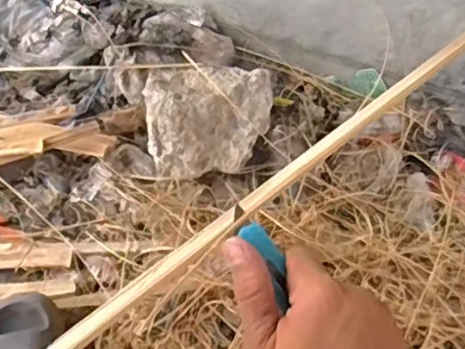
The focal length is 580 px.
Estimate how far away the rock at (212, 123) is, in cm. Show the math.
Opposite edges: (145, 120), (270, 120)
Real size ≈ 21.6 cm
Apparent size = 270 − 145 = 125 px
Distance = focal length × real size / apparent size = 580 × 21.6 / 125 = 100.2 cm
